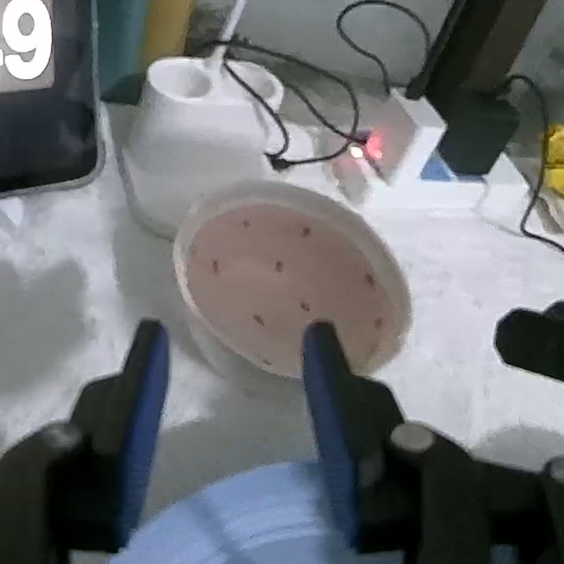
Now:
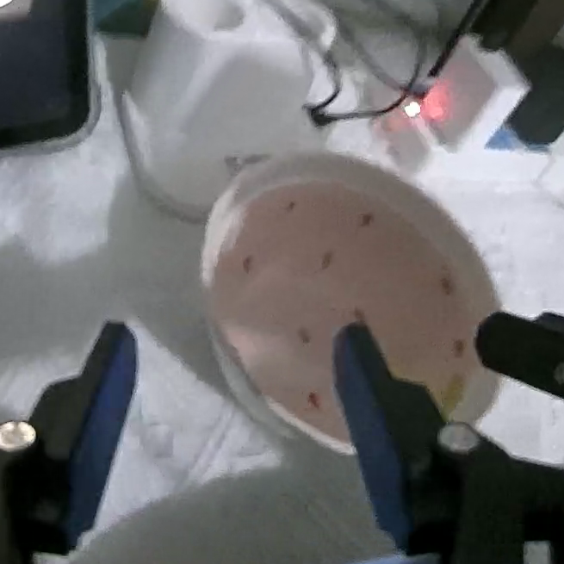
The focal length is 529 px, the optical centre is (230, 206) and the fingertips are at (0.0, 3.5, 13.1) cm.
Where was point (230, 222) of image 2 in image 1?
[196, 234]
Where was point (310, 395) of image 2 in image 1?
[264, 361]
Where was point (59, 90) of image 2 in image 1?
[75, 144]
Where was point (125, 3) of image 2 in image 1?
[122, 78]
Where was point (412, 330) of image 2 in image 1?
[344, 313]
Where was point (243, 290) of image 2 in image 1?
[212, 286]
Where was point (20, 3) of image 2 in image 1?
[45, 79]
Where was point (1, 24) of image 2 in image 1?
[31, 94]
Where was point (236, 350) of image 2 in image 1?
[209, 331]
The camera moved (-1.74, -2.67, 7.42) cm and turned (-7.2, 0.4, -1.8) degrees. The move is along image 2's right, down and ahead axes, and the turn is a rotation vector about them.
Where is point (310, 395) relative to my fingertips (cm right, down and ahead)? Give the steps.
Match in image 1: (264, 361)
Lens distortion: small
Without the rotation = (264, 361) rotated by (7.2, -0.4, 1.8) degrees = (256, 292)
Shift in y = 292 - 395 = -103 px
Pixels from centre = 292 - 206 = 86 px
Depth = (focal length · move down - pixels from centre · move ahead) / shift = (529 · (-2.67) - 86 · 7.42) / (-103) = (-1412.43 - 638.12) / (-103) = -2050.55 / (-103) = 19.9 cm
Right of the camera ≈ 3.2 cm
Down from the camera ≈ 7.5 cm
From the fingertips = (right, down, depth) - fingertips = (3.2, 7.5, 19.9) - (0.0, 3.5, 13.1) = (3.2, 4.0, 6.8) cm
Between the fingers? no
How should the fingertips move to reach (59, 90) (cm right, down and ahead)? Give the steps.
Match in image 1: (75, 144)
Lens distortion: too large to triangulate
Depth ≈ 21.4 cm
Right of the camera ≈ -7.3 cm
Down from the camera ≈ -4.9 cm
From the fingertips = (right, down, depth) - fingertips = (-7.3, -4.9, 21.4) - (0.0, 3.5, 13.1) = (-7.3, -8.4, 8.3) cm
Between the fingers? no
